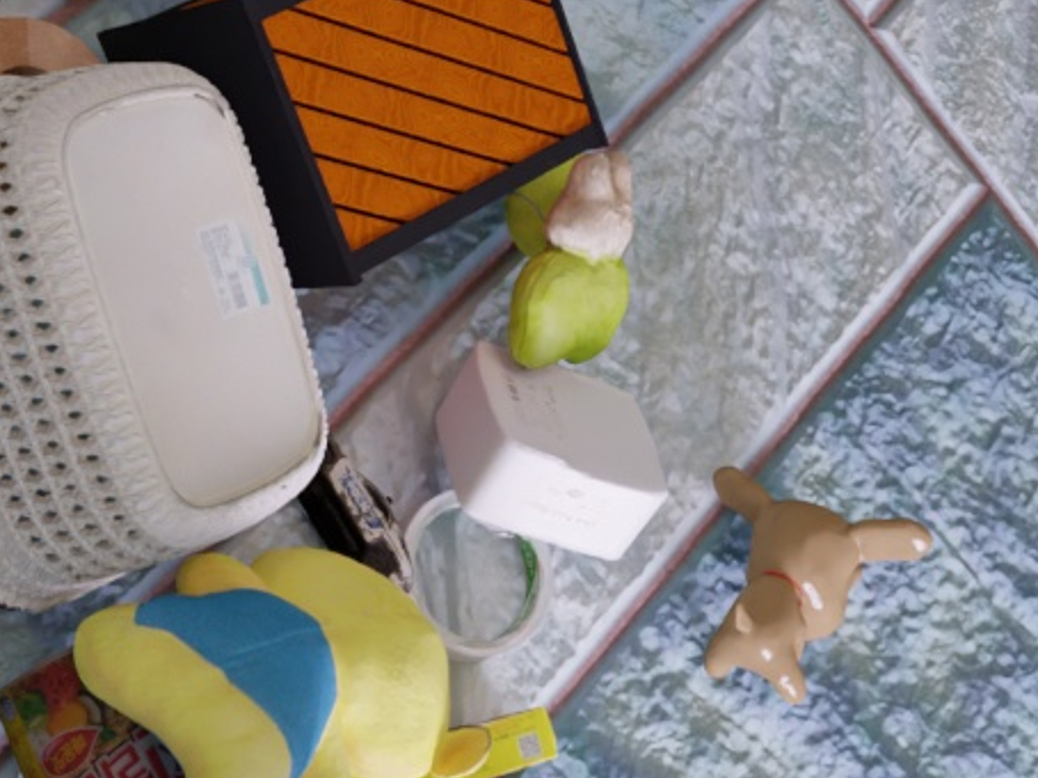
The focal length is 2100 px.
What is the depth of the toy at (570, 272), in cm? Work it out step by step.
Edges: (579, 155), (579, 364)
Actual span ≈ 10.9 cm
Apparent span = 364 − 155 = 209 px
Depth = focal length × actual span ÷ apparent span = 2100 × 10.9 ÷ 209 = 109.5 cm
